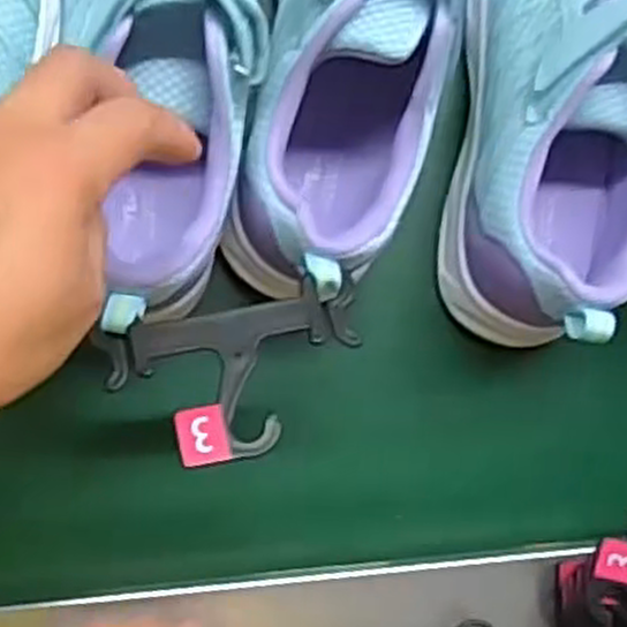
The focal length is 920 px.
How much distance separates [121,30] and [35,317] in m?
0.16

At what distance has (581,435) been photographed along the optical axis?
1.659 ft

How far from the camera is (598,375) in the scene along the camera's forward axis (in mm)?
497

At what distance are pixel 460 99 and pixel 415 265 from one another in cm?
8.0

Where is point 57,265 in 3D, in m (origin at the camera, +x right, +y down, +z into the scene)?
(-0.070, -0.013, 0.249)

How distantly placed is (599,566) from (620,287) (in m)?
0.12

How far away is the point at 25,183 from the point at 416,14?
0.645 feet

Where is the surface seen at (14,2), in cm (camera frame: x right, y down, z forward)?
(-12.2, -12.3, 38.7)

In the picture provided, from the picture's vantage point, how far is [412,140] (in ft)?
1.32

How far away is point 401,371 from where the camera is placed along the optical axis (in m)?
0.46

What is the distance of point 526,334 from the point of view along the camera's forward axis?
452mm

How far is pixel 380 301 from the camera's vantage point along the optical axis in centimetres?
46.4

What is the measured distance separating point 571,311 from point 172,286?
164 mm

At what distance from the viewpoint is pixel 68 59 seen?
0.930ft

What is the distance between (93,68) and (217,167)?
105 mm

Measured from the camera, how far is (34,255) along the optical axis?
0.798ft

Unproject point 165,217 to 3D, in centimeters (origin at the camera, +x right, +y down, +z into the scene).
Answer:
(-6.8, -4.2, 42.5)

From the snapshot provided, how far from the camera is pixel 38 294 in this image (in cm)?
24.5
